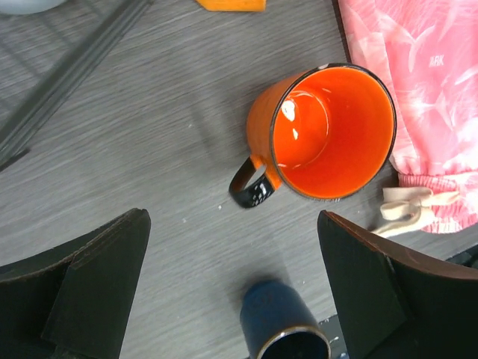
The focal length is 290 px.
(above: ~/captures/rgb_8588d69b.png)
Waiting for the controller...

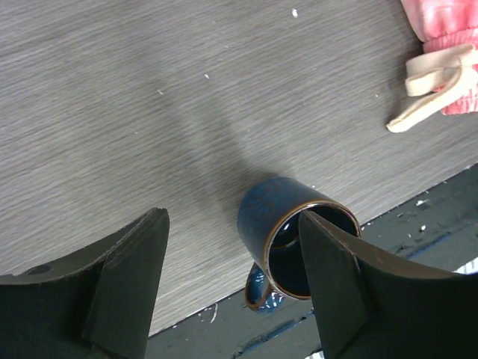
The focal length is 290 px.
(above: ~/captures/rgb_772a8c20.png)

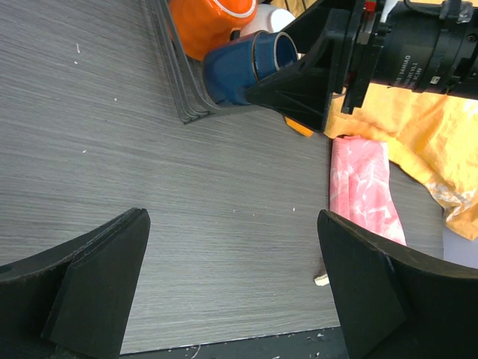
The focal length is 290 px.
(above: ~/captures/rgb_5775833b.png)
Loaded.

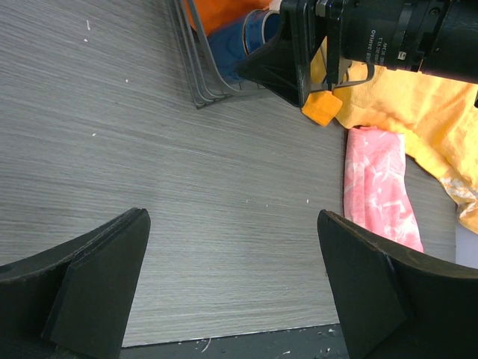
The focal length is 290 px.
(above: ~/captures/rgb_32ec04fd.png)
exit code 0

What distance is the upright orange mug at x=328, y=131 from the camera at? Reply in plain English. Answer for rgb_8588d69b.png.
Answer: Maybe 0.264 meters.
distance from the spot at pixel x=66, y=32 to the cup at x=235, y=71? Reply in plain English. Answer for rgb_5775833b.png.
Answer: approx 0.208 meters
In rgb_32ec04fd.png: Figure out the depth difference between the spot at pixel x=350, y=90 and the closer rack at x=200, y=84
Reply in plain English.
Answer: Roughly 0.081 meters.
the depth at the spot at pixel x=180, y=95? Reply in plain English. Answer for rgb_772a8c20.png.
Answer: I'd estimate 0.206 meters.
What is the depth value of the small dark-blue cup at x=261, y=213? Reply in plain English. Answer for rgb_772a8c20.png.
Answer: The camera is 0.186 meters from the small dark-blue cup at x=261, y=213.
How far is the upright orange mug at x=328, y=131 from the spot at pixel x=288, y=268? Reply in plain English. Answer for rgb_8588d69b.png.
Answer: 0.143 meters or so.
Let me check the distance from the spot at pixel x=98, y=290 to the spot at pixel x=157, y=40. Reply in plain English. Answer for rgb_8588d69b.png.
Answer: Best guess: 0.200 meters.
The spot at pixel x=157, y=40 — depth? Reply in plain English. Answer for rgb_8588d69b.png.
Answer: I'd estimate 0.230 meters.
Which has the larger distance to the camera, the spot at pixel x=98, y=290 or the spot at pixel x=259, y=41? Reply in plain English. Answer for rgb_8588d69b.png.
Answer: the spot at pixel x=259, y=41
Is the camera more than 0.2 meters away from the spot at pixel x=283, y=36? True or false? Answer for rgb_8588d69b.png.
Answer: True.
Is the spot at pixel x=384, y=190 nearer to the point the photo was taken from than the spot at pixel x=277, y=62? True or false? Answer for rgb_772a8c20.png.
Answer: False.
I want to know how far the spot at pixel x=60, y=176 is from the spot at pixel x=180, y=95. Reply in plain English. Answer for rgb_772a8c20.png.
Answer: About 0.099 meters, straight-line.
